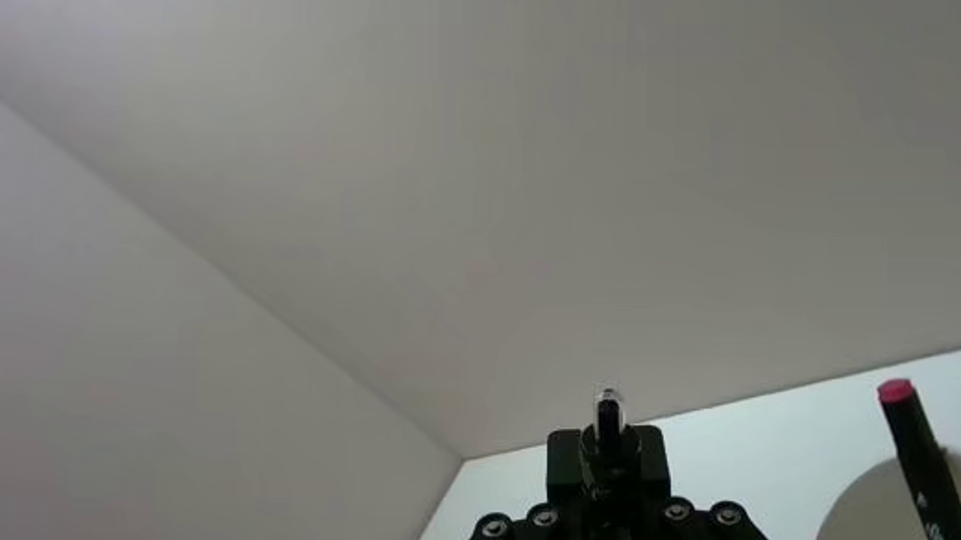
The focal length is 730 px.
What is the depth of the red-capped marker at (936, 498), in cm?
26.4
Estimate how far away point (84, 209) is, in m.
0.79
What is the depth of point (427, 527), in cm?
89.1
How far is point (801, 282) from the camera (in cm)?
52.3
